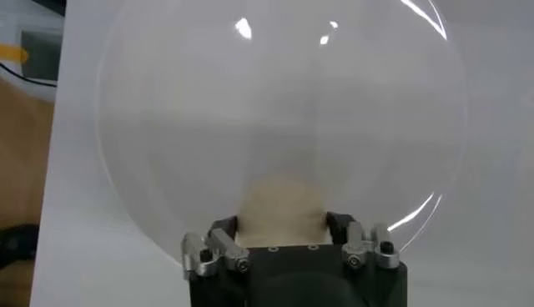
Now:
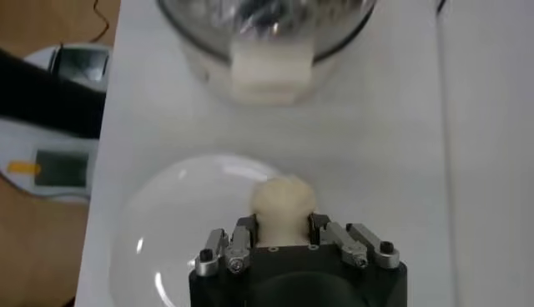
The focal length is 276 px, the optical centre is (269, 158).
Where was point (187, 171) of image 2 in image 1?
out of view
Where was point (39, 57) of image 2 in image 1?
out of view
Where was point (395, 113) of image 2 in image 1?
out of view
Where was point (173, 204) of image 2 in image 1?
[213, 15]
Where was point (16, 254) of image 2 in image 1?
[14, 166]
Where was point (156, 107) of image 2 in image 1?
out of view
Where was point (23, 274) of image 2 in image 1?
[24, 189]
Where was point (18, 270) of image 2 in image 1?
[19, 184]
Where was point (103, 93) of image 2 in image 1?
out of view
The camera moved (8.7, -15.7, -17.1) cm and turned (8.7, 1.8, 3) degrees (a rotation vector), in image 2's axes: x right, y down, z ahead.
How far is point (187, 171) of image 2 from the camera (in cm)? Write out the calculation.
In image 1: out of view, so can't triangulate
Depth by eye ≈ 42.7 cm
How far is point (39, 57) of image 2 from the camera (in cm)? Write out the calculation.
In image 1: out of view, so can't triangulate
Depth by eye ≈ 96.5 cm
